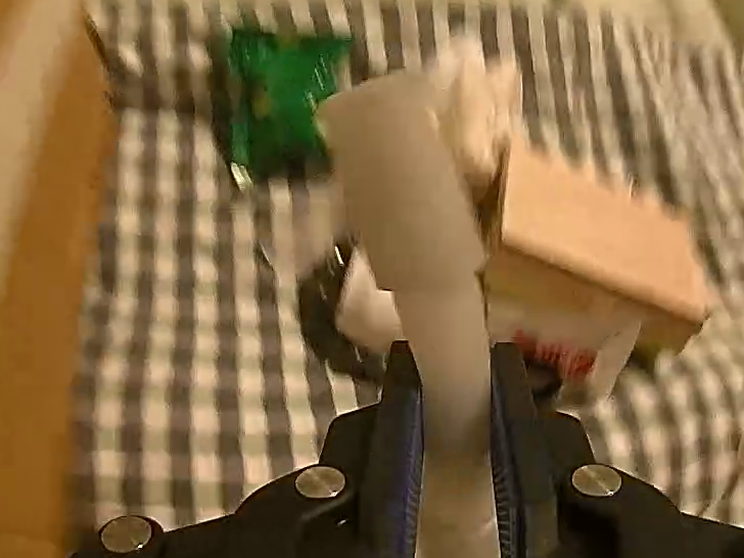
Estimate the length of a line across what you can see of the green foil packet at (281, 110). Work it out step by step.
Physical size: about 6.8 cm
Opposite edges: (274, 175), (290, 34)
Apparent size = sqrt((290 - 274)^2 + (175 - 34)^2) = 142 px
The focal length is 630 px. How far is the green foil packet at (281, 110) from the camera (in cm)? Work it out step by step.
Distance from the camera = focal length * physical size / apparent size = 630 * 6.8 / 142 = 30.2 cm
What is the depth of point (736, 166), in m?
0.36
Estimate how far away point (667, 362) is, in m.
0.27
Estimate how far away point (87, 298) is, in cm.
23.3
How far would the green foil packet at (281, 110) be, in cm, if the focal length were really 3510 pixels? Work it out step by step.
Distance from the camera = focal length * physical size / apparent size = 3510 * 6.8 / 142 = 168.1 cm
